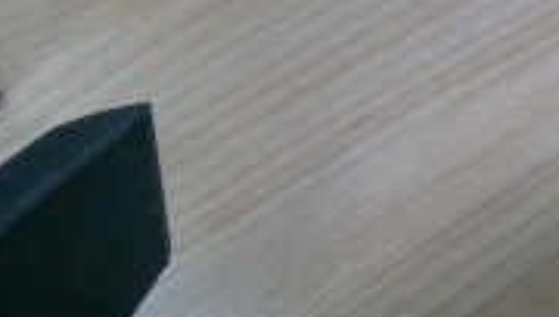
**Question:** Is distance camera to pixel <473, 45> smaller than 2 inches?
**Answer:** No.

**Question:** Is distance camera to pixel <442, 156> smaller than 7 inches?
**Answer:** Yes.

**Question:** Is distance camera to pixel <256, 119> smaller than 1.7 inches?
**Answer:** No.

